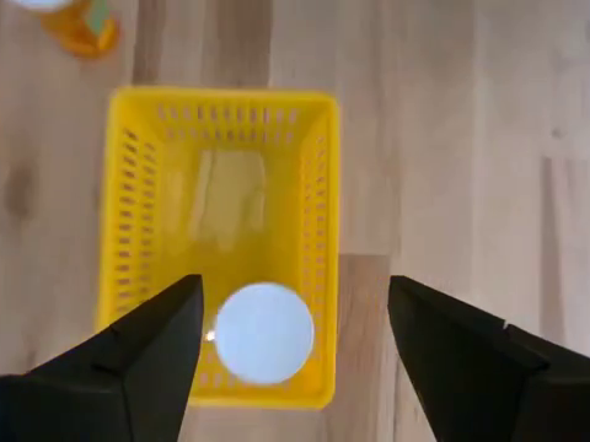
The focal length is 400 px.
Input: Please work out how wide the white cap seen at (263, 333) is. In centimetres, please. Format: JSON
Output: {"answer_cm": 4.5}
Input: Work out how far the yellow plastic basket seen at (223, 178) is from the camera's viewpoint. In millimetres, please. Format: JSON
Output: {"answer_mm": 251}
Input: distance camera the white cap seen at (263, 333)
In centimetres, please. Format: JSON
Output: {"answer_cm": 17.9}
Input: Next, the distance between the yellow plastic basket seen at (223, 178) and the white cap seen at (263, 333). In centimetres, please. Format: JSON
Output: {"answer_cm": 10.9}
